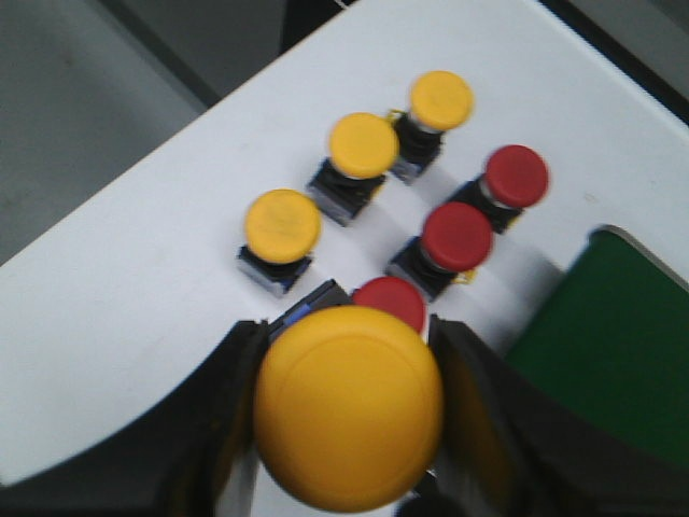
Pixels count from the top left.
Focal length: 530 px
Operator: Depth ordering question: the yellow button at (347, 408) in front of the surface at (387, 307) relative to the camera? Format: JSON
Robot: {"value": true}
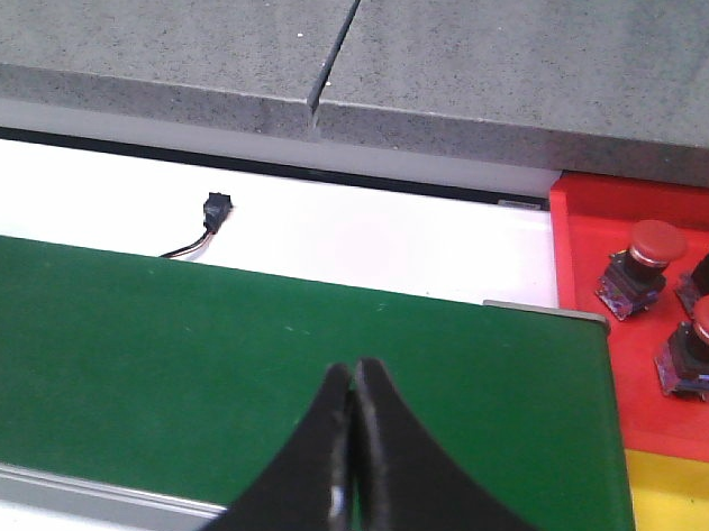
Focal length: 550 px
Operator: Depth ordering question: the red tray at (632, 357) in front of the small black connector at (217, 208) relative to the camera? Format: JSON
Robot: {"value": true}
